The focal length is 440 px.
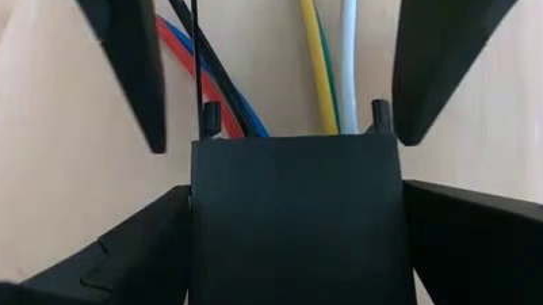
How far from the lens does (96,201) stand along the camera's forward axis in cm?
13.5

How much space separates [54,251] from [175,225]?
0.069 metres

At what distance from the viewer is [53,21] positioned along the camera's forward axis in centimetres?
14.7

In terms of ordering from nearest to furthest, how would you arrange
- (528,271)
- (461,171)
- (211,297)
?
(528,271) < (211,297) < (461,171)

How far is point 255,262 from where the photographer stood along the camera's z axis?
9.4 cm

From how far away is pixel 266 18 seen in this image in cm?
14.7

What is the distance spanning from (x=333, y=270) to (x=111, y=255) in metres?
0.047

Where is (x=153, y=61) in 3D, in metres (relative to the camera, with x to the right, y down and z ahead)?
(-0.026, -0.020, 0.095)

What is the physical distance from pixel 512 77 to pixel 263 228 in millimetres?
100

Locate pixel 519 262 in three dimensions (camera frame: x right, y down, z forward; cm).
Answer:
(3.8, 1.7, 7.0)

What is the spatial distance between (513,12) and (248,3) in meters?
0.089

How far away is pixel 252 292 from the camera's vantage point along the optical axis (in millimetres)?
92

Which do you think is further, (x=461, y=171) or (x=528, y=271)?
(x=461, y=171)

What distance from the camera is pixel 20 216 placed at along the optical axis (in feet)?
0.438

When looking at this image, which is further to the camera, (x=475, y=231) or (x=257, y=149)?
(x=257, y=149)

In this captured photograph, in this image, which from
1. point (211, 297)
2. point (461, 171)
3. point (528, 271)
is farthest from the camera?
point (461, 171)

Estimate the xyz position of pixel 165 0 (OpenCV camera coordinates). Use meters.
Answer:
(-0.037, -0.053, 0.149)

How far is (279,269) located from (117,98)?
0.082 meters

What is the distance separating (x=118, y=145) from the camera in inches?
5.44

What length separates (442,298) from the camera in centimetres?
8.9

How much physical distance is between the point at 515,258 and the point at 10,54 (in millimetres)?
155

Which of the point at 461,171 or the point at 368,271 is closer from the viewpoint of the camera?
the point at 368,271

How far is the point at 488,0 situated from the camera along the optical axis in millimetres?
92
